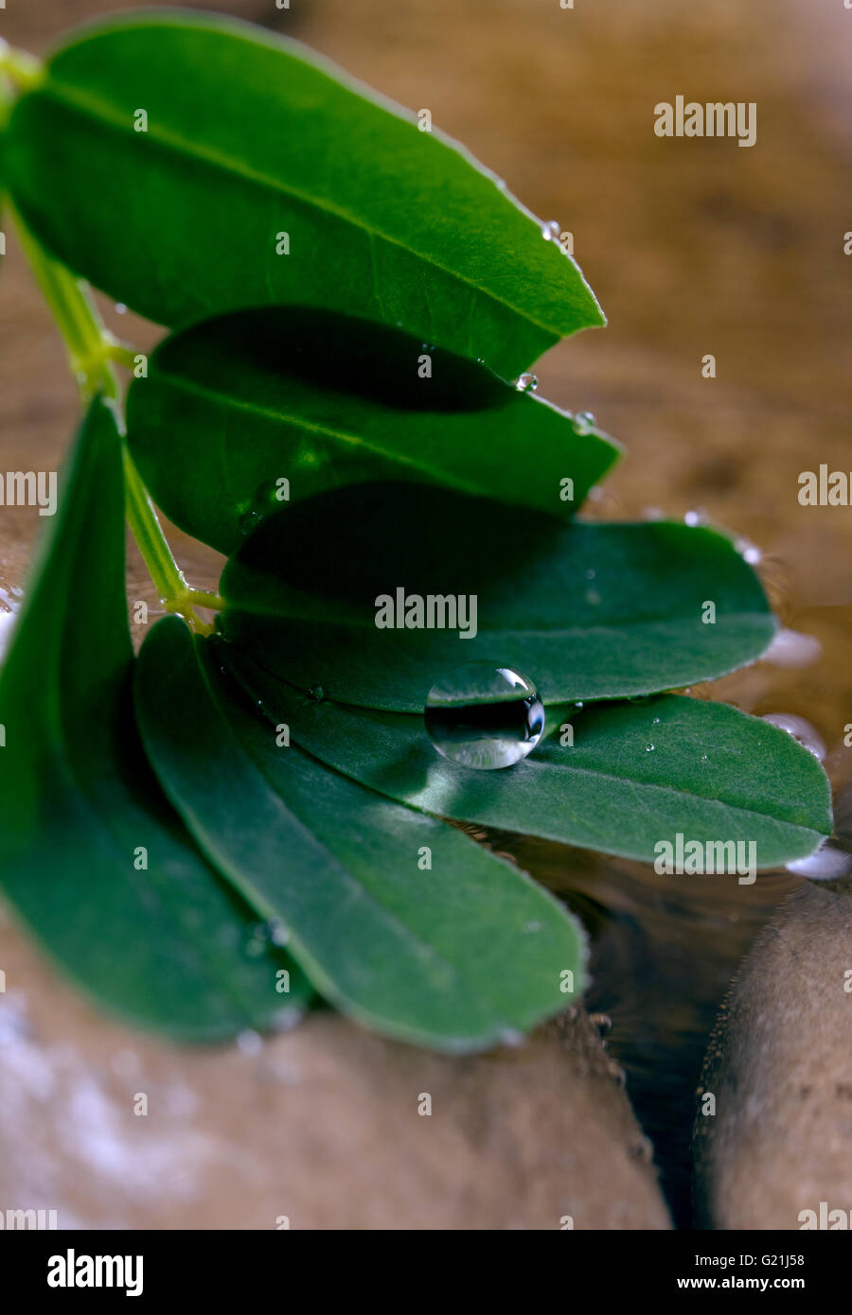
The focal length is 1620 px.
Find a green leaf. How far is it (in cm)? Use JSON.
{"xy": [583, 776], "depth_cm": 5.3}
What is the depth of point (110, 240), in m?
0.049
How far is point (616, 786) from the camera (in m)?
0.053
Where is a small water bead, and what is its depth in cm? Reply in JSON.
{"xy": [484, 715], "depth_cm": 5.3}
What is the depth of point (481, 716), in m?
0.053
